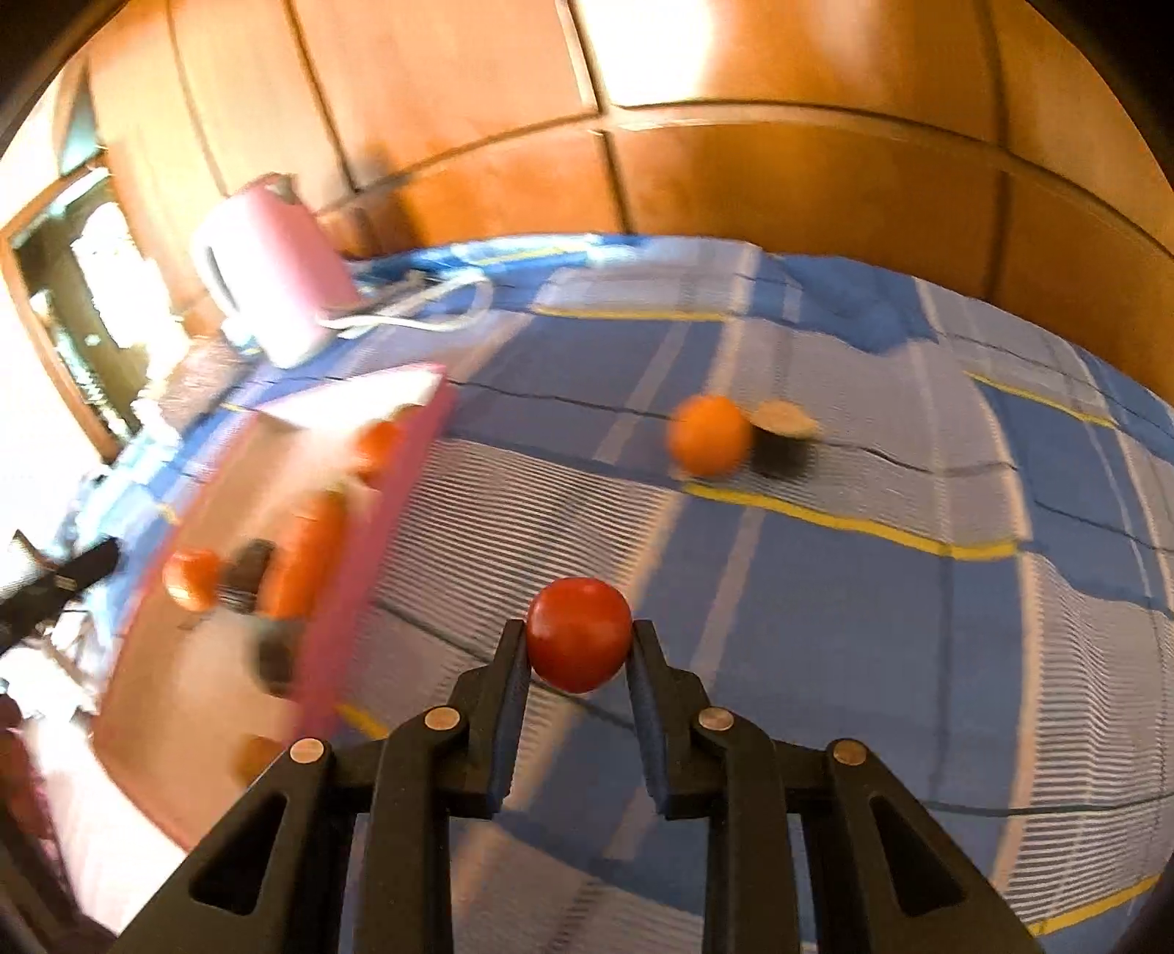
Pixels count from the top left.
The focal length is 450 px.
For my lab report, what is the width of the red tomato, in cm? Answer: 2.6
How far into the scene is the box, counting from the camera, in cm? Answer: 18.5
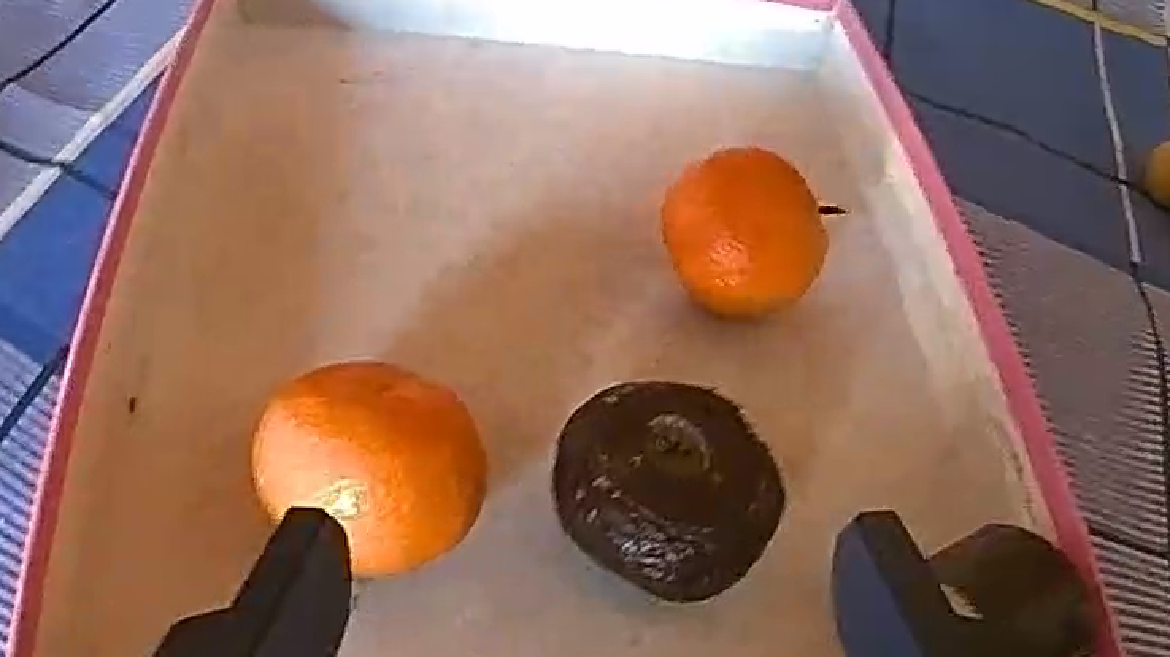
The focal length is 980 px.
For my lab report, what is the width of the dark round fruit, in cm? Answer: 4.3
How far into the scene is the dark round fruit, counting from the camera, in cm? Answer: 16.9
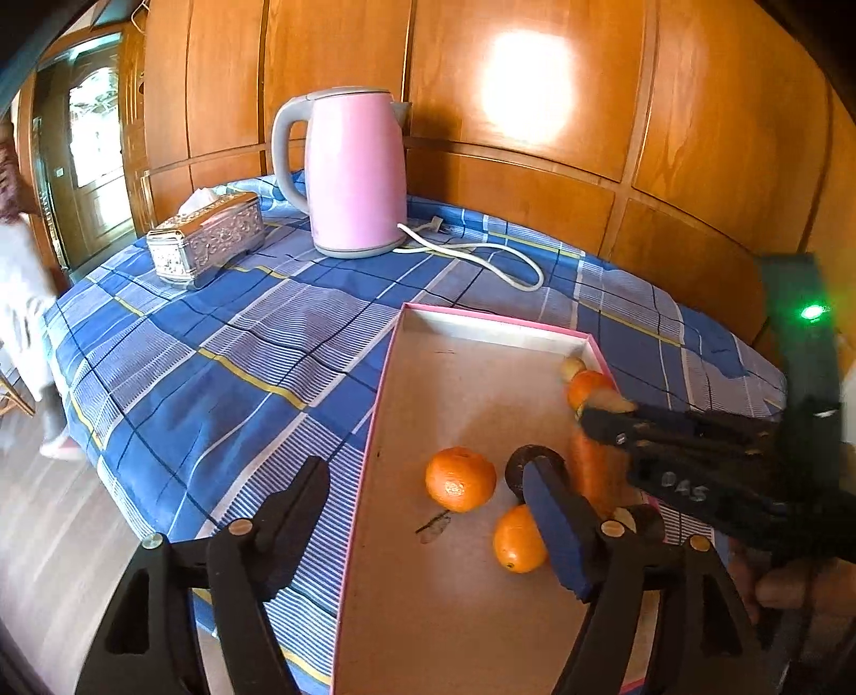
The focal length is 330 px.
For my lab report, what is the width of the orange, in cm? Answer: 4.1
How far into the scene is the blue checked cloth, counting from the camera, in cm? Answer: 28.2
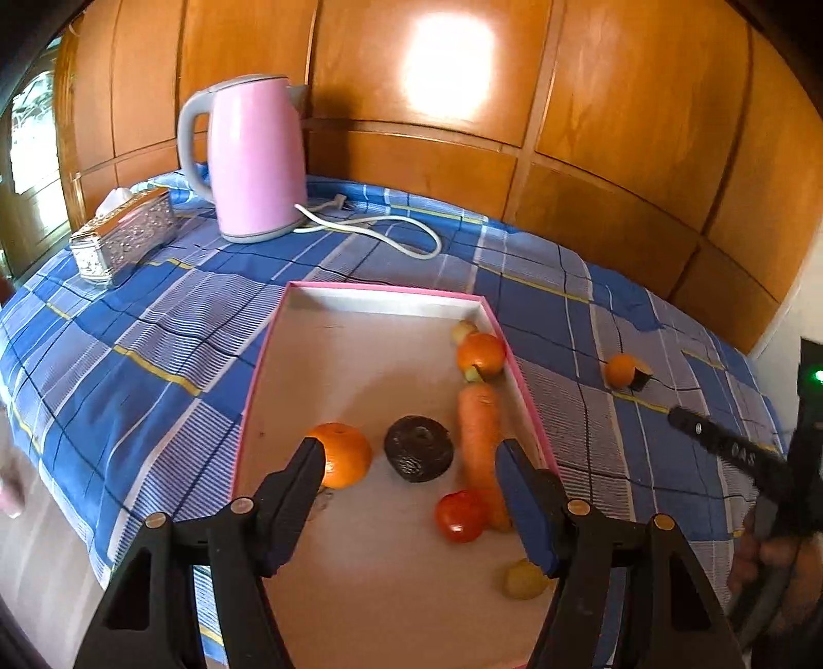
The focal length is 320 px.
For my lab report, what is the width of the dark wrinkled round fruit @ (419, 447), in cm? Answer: 4.0
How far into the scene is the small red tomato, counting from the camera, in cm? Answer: 15.4
